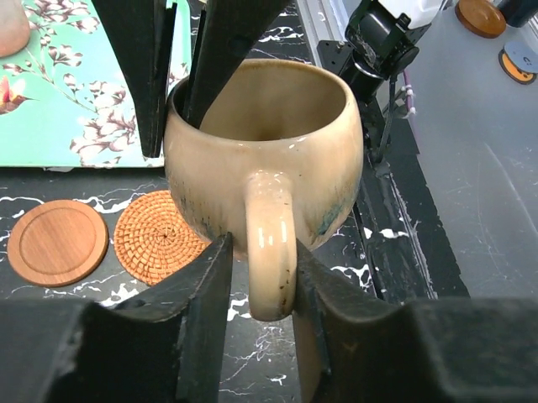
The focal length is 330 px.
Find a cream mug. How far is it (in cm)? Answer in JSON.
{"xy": [267, 172], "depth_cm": 12.4}
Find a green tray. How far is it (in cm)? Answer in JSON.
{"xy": [73, 121], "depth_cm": 38.3}
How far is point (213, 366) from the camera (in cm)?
9.0
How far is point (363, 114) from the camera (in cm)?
47.9
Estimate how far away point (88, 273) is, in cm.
32.4
